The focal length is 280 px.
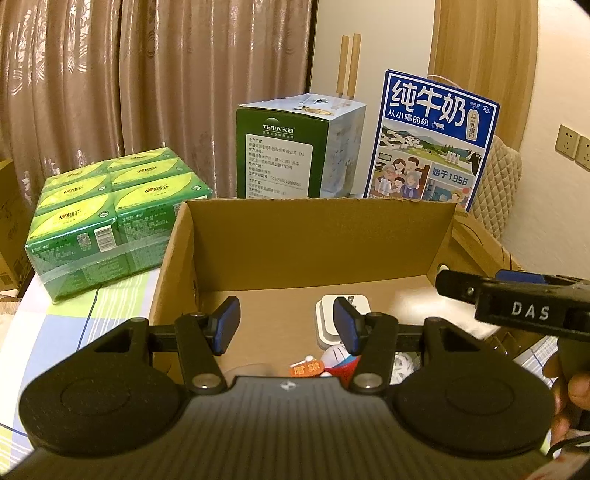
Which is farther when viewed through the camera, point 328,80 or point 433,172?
point 328,80

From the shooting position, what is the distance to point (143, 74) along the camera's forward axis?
93.1cm

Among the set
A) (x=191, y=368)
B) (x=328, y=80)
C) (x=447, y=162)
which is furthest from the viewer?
(x=328, y=80)

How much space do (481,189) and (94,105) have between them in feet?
5.066

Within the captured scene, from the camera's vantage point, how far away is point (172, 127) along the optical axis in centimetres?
112.5

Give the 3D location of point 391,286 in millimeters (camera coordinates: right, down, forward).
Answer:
(145, 72, 359)

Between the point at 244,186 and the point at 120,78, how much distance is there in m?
1.014

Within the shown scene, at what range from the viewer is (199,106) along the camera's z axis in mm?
1114

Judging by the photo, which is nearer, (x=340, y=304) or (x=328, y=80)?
(x=340, y=304)

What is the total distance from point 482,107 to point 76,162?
1583 millimetres

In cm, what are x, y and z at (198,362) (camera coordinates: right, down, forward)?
(-2.5, 3.5, 6.8)

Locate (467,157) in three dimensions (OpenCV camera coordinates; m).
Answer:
(0.336, -0.144, 0.419)

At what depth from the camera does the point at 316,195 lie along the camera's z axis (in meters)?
0.341

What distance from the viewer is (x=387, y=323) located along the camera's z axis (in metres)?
0.093

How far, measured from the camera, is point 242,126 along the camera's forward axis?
1.095ft

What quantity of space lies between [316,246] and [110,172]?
350mm

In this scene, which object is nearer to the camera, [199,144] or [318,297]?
[318,297]

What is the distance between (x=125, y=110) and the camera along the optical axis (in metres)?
0.956

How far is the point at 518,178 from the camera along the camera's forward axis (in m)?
0.613

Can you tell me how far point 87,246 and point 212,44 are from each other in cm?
108.6

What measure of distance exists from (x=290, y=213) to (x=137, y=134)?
1.099 m

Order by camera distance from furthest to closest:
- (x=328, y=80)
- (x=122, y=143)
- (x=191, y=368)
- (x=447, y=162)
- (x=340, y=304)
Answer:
(x=122, y=143)
(x=328, y=80)
(x=447, y=162)
(x=340, y=304)
(x=191, y=368)

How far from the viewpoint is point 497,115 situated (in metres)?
0.352
